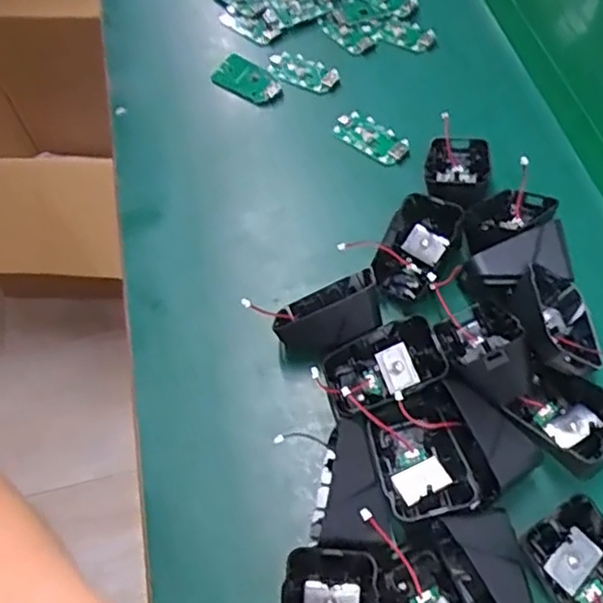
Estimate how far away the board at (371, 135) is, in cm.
50.9
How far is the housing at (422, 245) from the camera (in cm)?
42.8
